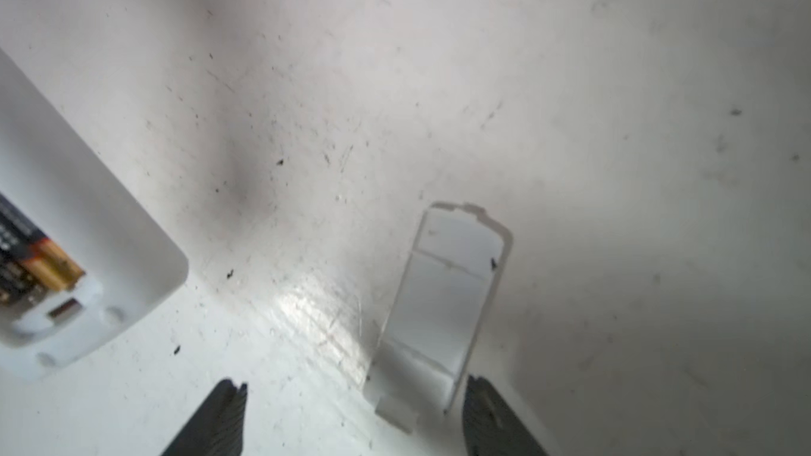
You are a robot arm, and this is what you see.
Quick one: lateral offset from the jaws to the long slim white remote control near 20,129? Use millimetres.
Left: 69 millimetres
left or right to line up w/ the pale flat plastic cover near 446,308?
Right
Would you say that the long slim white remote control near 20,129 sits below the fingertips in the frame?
No
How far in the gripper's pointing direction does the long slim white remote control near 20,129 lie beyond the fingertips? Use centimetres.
Approx. 1.8 centimetres
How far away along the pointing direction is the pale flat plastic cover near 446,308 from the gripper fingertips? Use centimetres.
Approx. 2.7 centimetres
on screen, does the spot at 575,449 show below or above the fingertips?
Below
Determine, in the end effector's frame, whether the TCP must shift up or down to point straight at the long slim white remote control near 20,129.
Up
